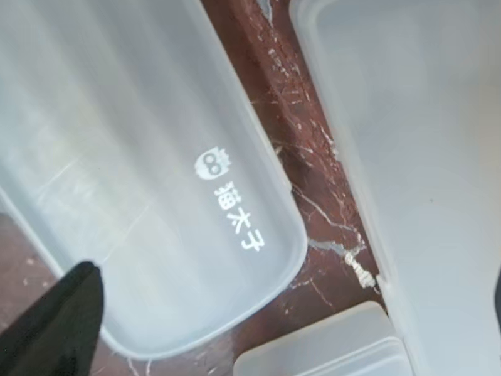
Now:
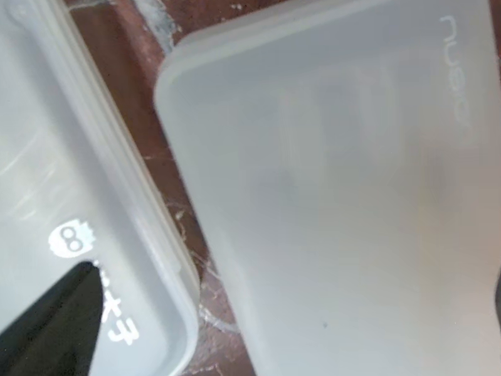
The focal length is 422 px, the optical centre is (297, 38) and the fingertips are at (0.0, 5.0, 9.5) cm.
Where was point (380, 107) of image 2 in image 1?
[465, 28]
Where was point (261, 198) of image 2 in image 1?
[378, 108]
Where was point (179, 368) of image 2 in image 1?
[291, 275]
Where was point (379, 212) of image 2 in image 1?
[467, 116]
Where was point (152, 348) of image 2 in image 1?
[272, 256]
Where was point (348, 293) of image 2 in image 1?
[444, 184]
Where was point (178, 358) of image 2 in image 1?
[292, 265]
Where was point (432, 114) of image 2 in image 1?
out of view
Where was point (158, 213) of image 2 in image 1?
[267, 146]
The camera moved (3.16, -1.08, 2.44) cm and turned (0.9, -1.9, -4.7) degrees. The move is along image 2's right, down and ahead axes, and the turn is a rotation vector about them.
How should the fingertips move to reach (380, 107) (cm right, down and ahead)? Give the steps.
In image 1: (465, 28)
Lens distortion: small
Without the rotation = (465, 28) rotated by (-0.9, 1.9, 4.7) degrees = (481, 49)
Disparity in x = 481 - 380 = 101 px
Pixels from centre = 481 - 297 = 184 px
Depth = (focal length · move right - pixels from centre · move ahead) / disparity = (422 · 3.16 - 184 · 2.44) / 101 = (1333.52 - 448.96) / 101 = 884.56 / 101 = 8.8 cm
Right of the camera = (x - centre x) · depth / focal length = (380 - 297) · 8.8 / 422 = 1.7 cm
Down from the camera = (y - centre y) · depth / focal length = (107 - 38) · 8.8 / 422 = 1.4 cm
Offset = (right, down, depth) - fingertips = (1.7, 1.4, 8.8) - (0.0, 5.0, 9.5) = (1.7, -3.6, -0.7) cm
Would closing now pinch that exact spot? no
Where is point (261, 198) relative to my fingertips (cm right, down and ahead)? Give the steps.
In image 1: (378, 108)
Lens distortion: small
Without the rotation = (378, 108) rotated by (-0.9, 1.9, 4.7) degrees = (386, 122)
Disparity in x = 386 - 261 = 125 px
Pixels from centre = 386 - 297 = 89 px
Depth = (focal length · move right - pixels from centre · move ahead) / disparity = (422 · 3.16 - 89 · 2.44) / 125 = (1333.52 - 217.16) / 125 = 1116.36 / 125 = 8.9 cm
Right of the camera ≈ -0.7 cm
Down from the camera ≈ 3.2 cm
Offset = (right, down, depth) - fingertips = (-0.7, 3.2, 8.9) - (0.0, 5.0, 9.5) = (-0.7, -1.8, -0.6) cm
Would closing now pinch that exact spot? no
